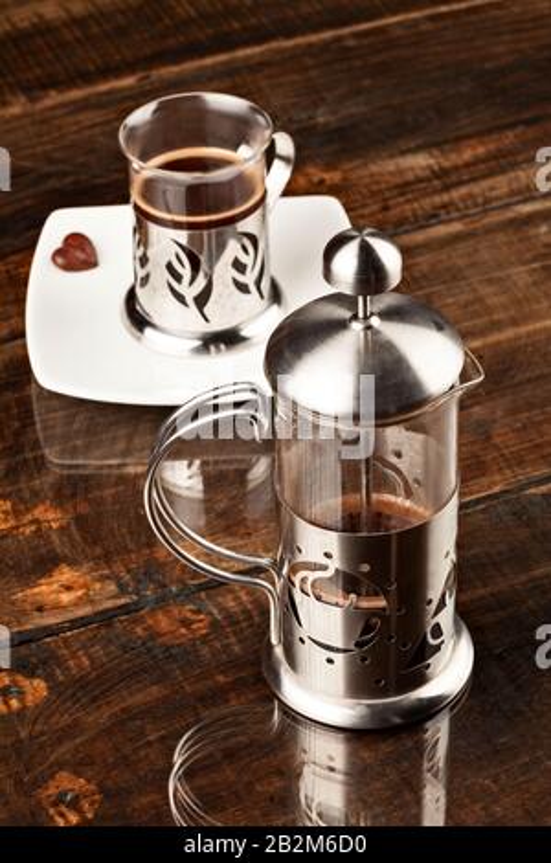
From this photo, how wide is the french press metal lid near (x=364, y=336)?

Approximately 2.4 in.

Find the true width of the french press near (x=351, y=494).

Approximately 4.2 in.

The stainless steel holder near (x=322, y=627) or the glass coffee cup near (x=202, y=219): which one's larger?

The stainless steel holder.

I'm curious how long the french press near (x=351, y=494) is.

Approximately 6.7 in.

